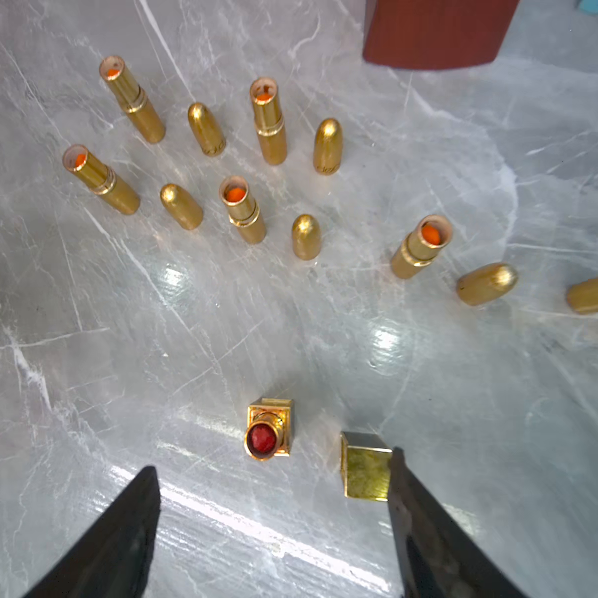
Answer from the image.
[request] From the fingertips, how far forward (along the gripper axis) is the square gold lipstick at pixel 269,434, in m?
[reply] 0.053 meters
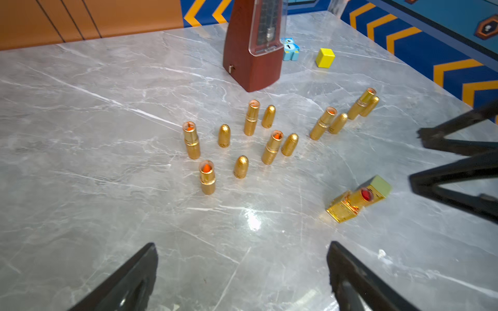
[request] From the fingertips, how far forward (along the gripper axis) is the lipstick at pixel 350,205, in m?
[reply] 0.097 meters
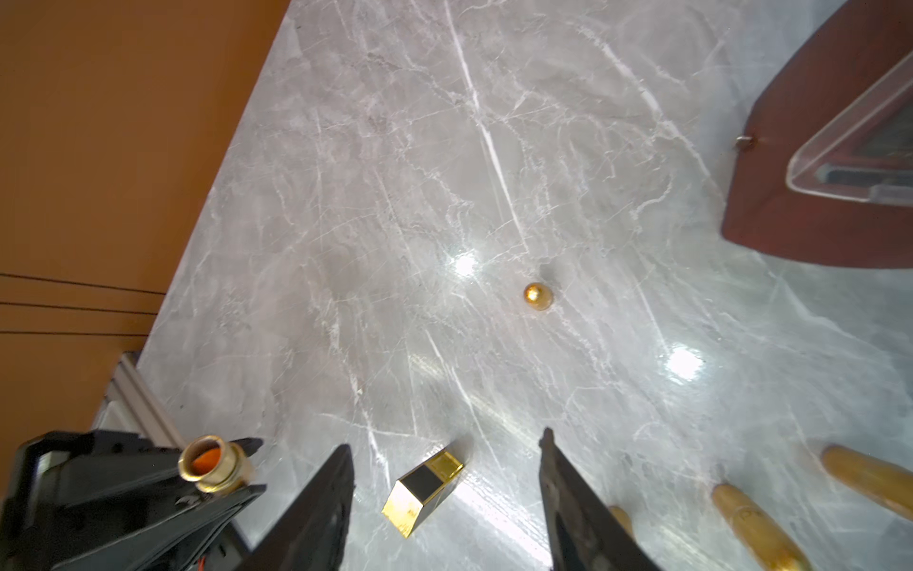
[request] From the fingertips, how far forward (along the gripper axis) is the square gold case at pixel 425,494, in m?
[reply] 0.066 meters
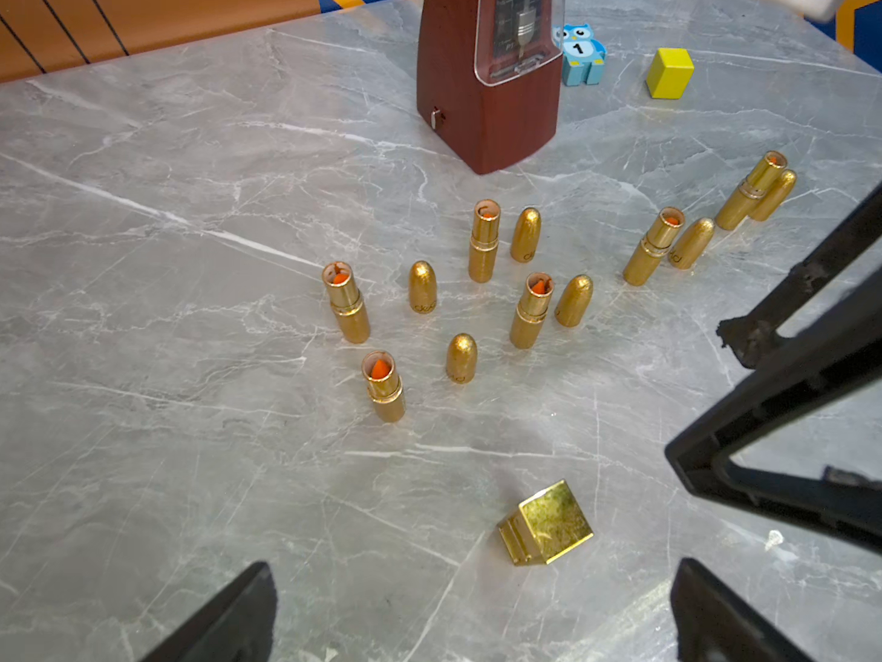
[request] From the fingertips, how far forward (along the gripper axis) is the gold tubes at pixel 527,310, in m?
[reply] 0.159 meters
